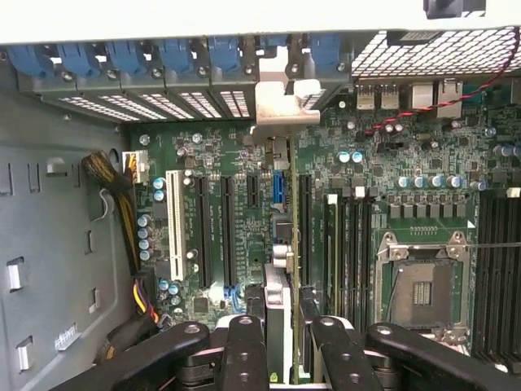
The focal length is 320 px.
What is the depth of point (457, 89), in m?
0.216
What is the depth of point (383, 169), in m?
0.251
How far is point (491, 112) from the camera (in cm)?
24.6
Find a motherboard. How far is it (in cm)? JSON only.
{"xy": [389, 224], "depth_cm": 25.5}
